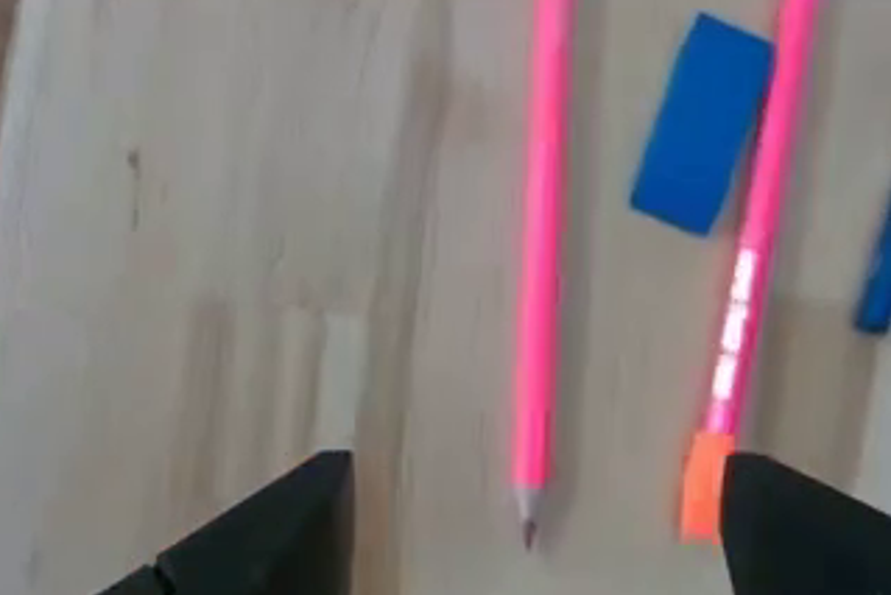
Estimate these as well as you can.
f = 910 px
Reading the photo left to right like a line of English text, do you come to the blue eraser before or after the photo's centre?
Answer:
after
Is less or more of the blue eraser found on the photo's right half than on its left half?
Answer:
more
